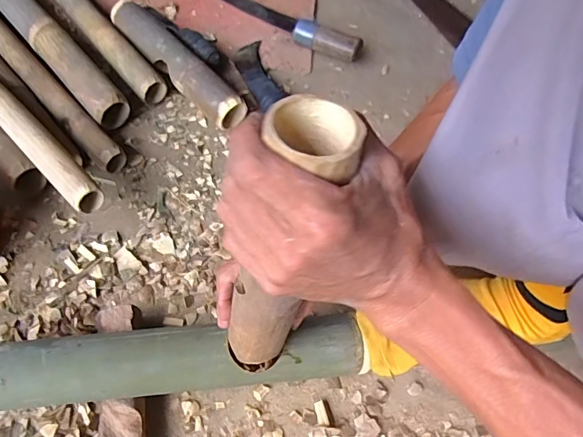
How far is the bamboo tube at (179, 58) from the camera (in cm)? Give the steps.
Edges: (115, 5), (240, 123)
Actual size: about 26.3 cm
Apparent size = sqrt((240 - 115)^2 + (123 - 5)^2) = 172 px
Focal length: about 440 px
Distance from the camera = focal length * actual size / apparent size = 440 * 26.3 / 172 = 67.3 cm
